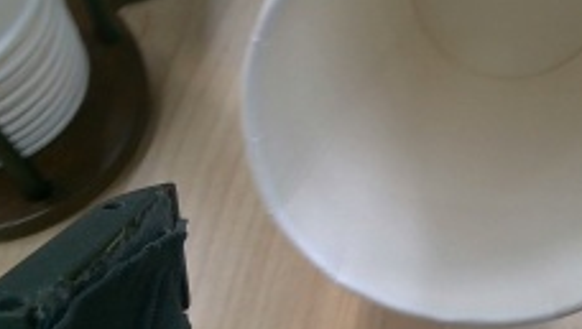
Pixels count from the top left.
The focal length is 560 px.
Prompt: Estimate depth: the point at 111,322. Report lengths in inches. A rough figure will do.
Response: around 3 in

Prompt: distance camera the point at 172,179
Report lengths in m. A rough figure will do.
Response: around 0.21 m

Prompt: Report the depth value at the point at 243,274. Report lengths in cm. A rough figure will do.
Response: around 20 cm

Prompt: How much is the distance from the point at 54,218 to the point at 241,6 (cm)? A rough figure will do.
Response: around 11 cm

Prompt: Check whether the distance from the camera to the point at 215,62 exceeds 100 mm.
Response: yes

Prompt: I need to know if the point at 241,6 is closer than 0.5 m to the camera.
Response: yes

